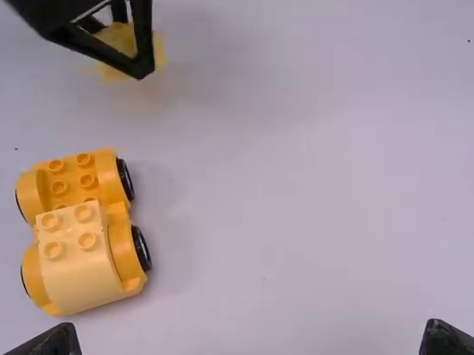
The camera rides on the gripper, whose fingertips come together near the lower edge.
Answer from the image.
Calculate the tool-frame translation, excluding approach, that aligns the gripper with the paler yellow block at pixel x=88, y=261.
7.9 cm left, then 2.2 cm down
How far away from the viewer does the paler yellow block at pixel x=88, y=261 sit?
16.8 cm
